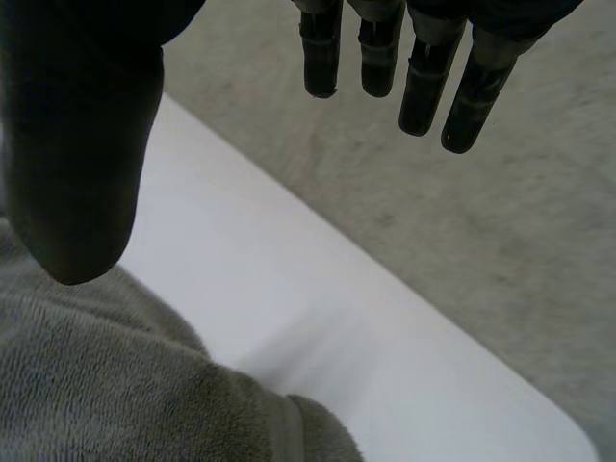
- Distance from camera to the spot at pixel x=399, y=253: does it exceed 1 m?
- No.
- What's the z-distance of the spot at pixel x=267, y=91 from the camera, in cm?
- Its depth is about 73.4 cm.
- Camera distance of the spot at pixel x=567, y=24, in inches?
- It's about 19.3 in away.
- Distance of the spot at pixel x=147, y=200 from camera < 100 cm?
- Yes.
